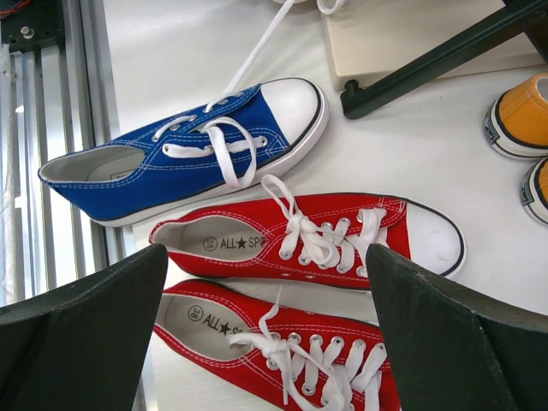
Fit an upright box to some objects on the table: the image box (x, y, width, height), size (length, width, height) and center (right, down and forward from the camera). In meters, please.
- blue canvas sneaker: [39, 79, 289, 147]; [0.240, 0.081, 0.072]; [-0.062, -0.041, 0.304] m

